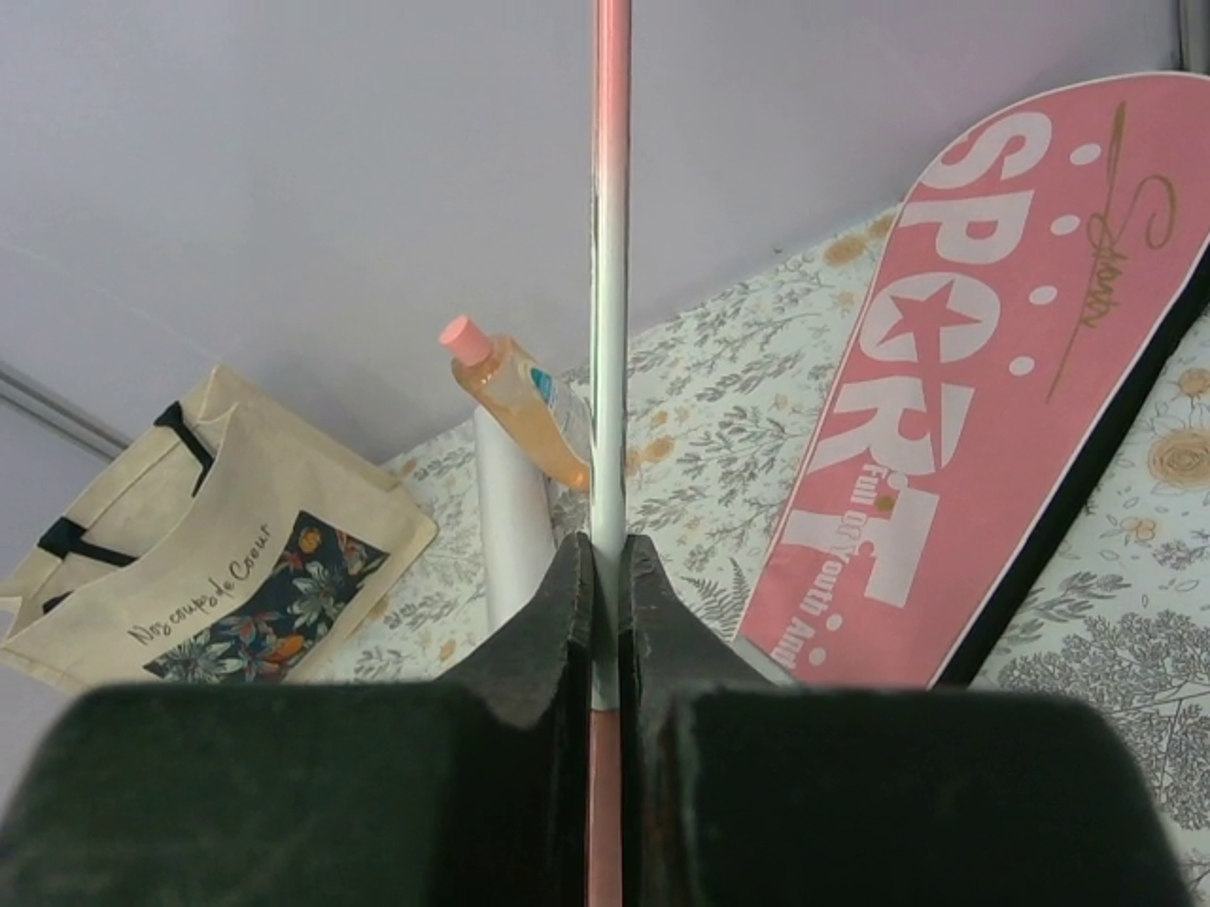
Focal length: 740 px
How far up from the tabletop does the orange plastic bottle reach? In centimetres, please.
19.8 cm
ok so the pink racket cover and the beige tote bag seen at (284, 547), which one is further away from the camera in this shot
The beige tote bag
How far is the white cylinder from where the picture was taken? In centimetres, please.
63.5 cm
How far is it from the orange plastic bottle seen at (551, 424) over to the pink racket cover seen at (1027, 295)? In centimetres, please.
37.9 cm
